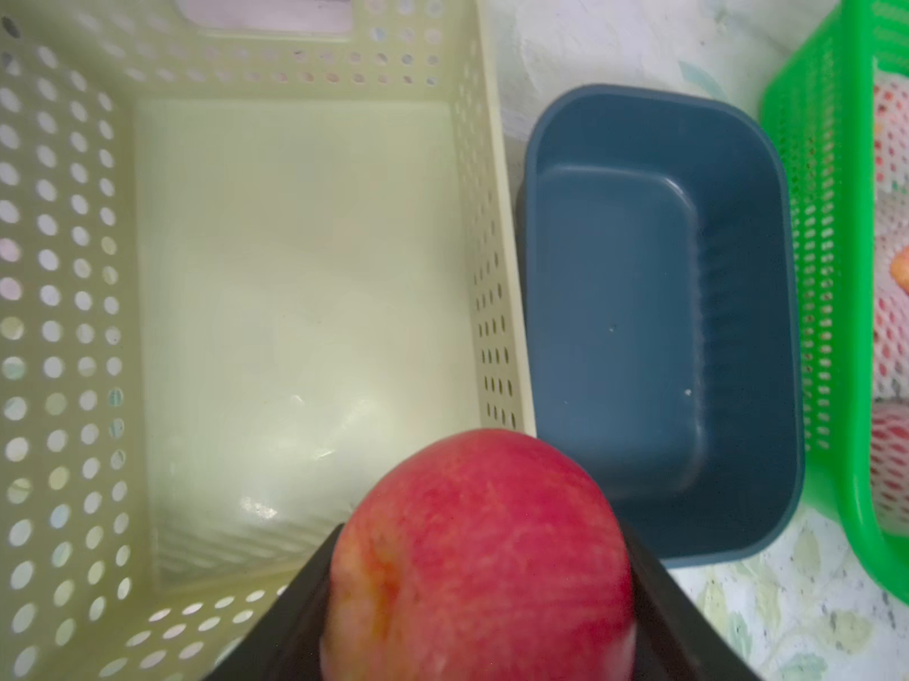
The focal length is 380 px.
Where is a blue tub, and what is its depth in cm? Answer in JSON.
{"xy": [657, 232], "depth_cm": 28.1}
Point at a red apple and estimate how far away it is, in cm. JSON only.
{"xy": [483, 577], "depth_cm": 6.5}
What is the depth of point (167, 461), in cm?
21.5
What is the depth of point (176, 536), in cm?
21.3
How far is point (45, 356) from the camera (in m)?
0.158
